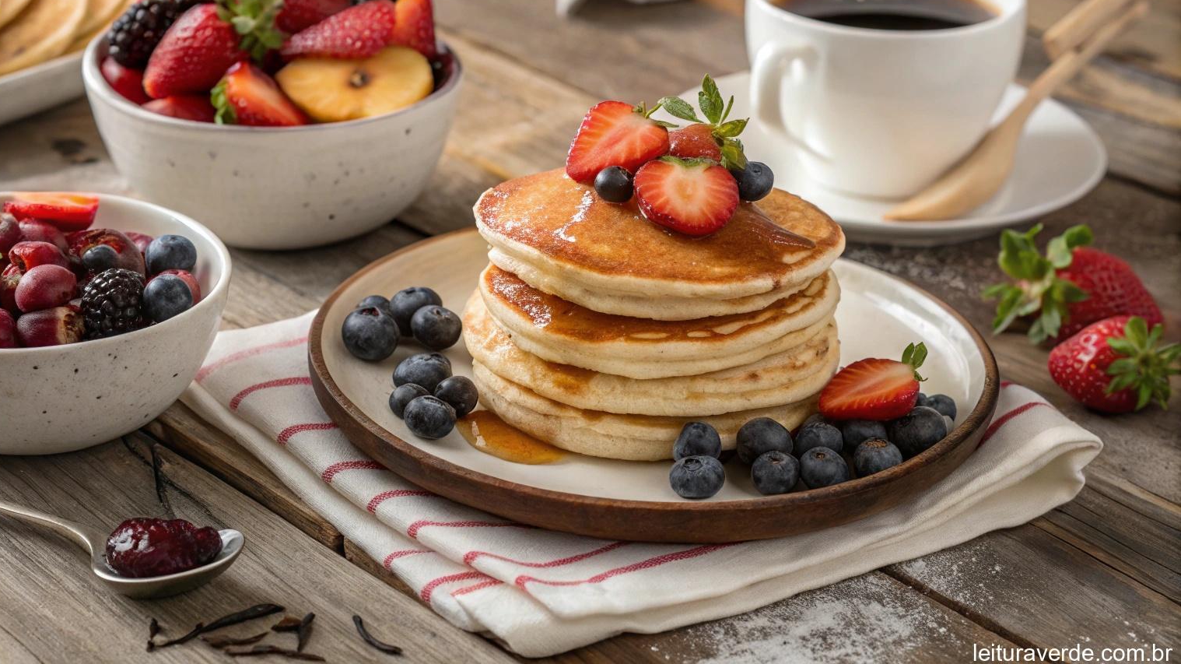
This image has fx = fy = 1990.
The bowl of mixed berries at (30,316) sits 658 mm from the camera.
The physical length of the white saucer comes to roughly 193 mm.
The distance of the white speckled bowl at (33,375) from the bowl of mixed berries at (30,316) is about 21 mm.
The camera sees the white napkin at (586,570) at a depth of 626 mm.
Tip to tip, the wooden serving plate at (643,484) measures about 219 mm.
